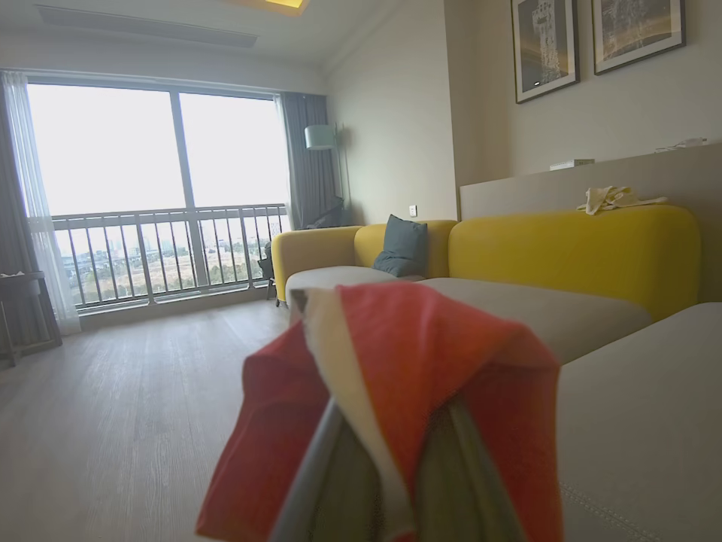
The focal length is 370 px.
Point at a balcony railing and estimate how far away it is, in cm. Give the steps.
Position in the image: (144, 257)
Endpoints: (169, 209), (175, 296)
Apparent size = sqrt((175 - 169)^2 + (296 - 209)^2) = 87 px
Actual size: about 73.8 cm
Distance from the camera = focal length * actual size / apparent size = 370 * 73.8 / 87 = 313.9 cm
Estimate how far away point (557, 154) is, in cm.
203.6
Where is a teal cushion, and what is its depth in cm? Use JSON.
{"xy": [401, 260], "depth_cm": 214.4}
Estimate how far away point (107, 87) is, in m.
2.815
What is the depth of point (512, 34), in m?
2.176
